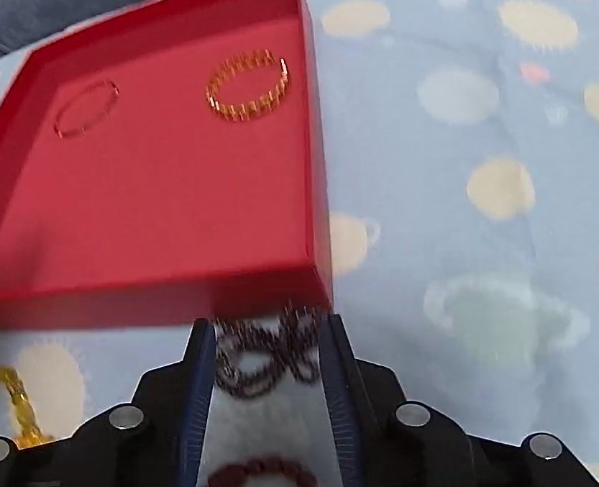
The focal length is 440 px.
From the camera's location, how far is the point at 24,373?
0.210 metres

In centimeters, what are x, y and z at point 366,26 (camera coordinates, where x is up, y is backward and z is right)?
(15.5, -29.1, 5.0)

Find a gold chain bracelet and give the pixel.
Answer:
[249,86]

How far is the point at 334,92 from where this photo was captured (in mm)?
262

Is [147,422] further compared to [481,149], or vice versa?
[481,149]

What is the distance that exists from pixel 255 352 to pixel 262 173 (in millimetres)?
99

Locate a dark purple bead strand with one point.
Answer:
(271, 351)

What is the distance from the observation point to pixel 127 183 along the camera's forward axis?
263 millimetres

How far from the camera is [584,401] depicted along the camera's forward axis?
142mm

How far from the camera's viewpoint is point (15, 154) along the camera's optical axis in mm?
293

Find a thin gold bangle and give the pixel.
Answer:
(85,106)

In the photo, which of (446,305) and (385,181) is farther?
(385,181)

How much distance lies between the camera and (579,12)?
0.253 m

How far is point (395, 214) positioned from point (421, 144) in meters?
0.046

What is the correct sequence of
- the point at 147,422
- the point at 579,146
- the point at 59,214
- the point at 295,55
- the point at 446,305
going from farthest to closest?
the point at 295,55, the point at 59,214, the point at 579,146, the point at 446,305, the point at 147,422

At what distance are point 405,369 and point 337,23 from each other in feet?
0.816

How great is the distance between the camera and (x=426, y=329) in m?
0.178

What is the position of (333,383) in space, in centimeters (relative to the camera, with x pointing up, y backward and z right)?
(-3.2, -10.0, 0.8)

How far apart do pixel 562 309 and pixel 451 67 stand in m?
0.161

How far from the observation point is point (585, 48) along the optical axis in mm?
234

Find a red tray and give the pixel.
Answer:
(314, 142)
